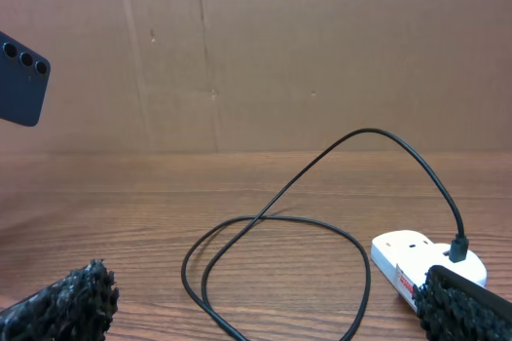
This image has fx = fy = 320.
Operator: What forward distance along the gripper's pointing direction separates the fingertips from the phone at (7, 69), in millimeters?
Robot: 229 mm
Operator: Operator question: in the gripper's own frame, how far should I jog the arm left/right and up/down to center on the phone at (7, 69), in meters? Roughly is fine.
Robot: left 0.25 m / up 0.03 m
